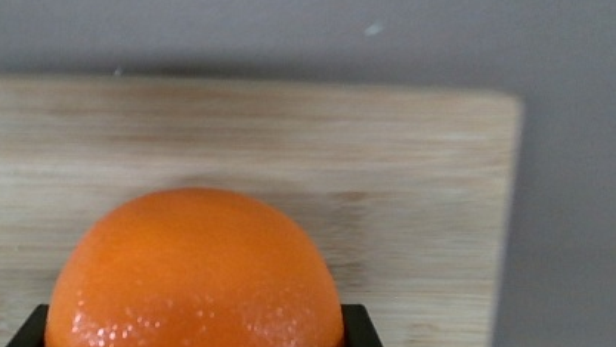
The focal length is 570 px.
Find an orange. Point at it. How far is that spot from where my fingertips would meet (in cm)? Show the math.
Where the fingertips would meet: at (200, 326), depth ≈ 16.4 cm
Orange: at (194, 332), depth ≈ 12.0 cm
Ahead = object depth - fingertip depth = 12.0 - 16.4 = -4.4 cm
Right of the fingertips ≈ 0.1 cm
Down from the fingertips ≈ -1.5 cm
Straight-line distance = √(ahead² + right² + down²) = √((-4.4)² + 0.1² + (-1.5)²) = 4.6 cm
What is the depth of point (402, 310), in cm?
20.5
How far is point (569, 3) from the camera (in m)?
0.198
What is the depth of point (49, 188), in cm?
19.0
